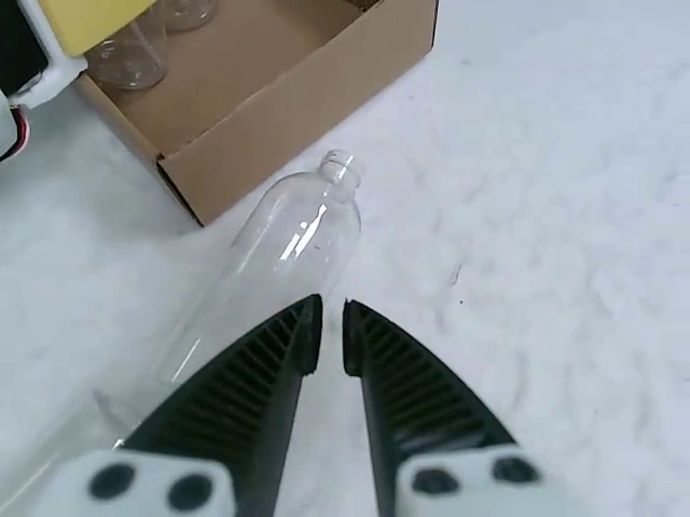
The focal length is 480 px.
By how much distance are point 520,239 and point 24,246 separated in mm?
225

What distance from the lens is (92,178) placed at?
0.792 ft

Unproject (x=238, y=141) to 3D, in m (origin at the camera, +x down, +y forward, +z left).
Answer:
(-0.049, 0.201, 0.048)

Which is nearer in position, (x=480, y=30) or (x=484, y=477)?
(x=484, y=477)

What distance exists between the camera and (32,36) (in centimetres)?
16.2

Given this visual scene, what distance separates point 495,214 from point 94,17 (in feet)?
0.567

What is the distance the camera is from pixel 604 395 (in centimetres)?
18.0

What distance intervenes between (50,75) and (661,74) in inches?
10.93

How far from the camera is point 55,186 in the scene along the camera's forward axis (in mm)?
240

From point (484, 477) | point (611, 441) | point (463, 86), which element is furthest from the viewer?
point (463, 86)

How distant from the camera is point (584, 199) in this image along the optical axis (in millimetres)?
218

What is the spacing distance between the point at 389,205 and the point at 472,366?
0.081m

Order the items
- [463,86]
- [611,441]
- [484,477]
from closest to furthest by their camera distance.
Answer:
[484,477] < [611,441] < [463,86]

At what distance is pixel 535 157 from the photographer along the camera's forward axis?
9.04 inches

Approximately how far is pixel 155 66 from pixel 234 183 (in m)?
0.107

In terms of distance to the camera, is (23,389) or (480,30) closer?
(23,389)

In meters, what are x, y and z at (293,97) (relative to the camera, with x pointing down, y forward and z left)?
(-0.069, 0.207, 0.026)

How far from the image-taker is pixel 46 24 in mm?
160

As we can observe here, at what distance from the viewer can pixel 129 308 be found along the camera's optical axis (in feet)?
0.682

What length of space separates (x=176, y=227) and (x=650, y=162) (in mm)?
221

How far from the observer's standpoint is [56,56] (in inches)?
6.65

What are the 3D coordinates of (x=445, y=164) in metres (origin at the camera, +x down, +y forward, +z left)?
(-0.045, 0.231, -0.043)

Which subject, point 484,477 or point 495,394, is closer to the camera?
point 484,477
